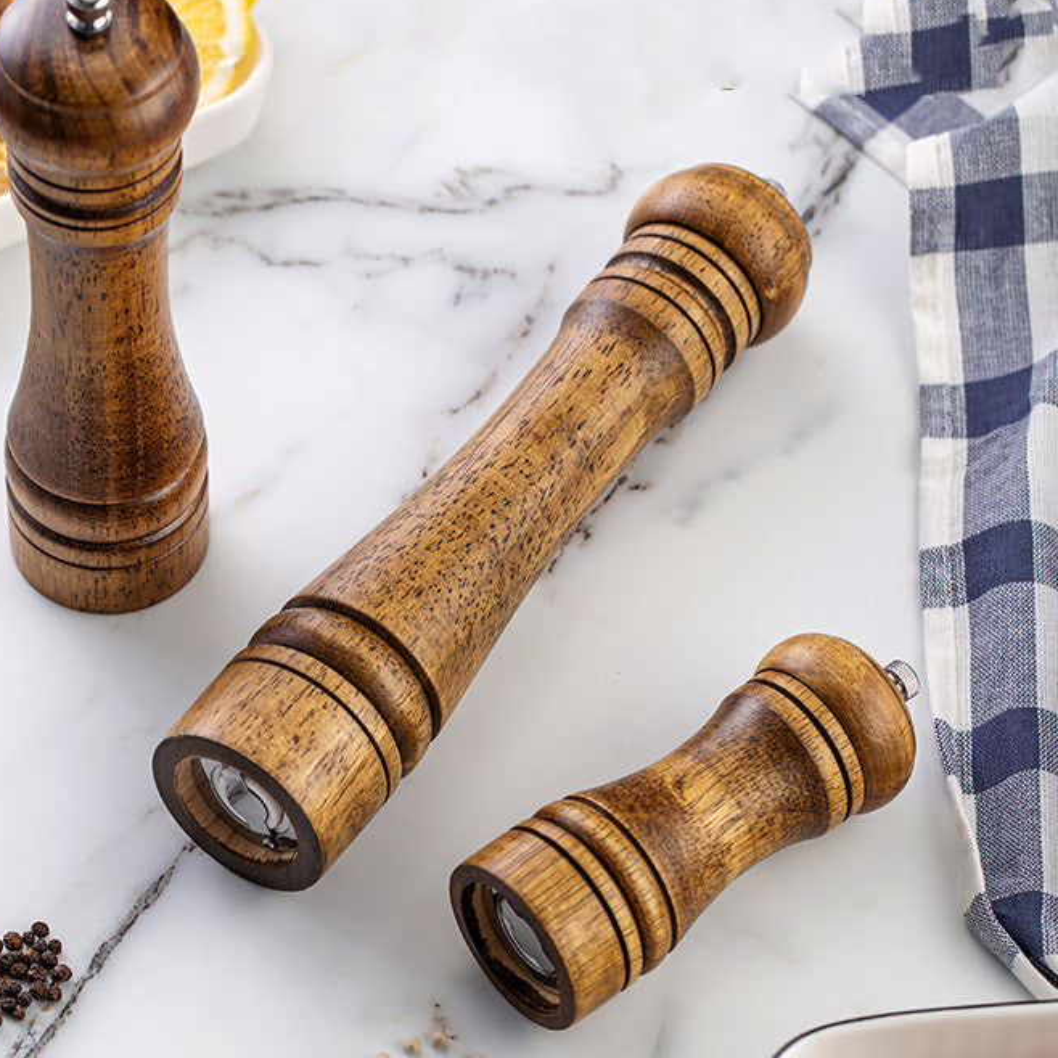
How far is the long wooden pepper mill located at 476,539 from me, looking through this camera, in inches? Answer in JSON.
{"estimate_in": 29}
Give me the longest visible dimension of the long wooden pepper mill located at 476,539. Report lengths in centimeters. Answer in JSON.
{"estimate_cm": 25}
